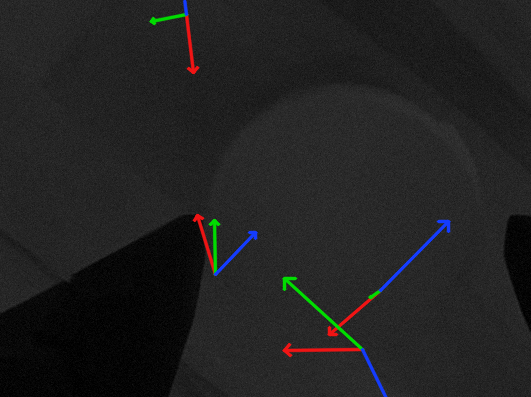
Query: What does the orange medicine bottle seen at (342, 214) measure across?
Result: It measures about 1.7 inches.
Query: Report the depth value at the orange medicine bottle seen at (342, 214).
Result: Maybe 3.2 inches.
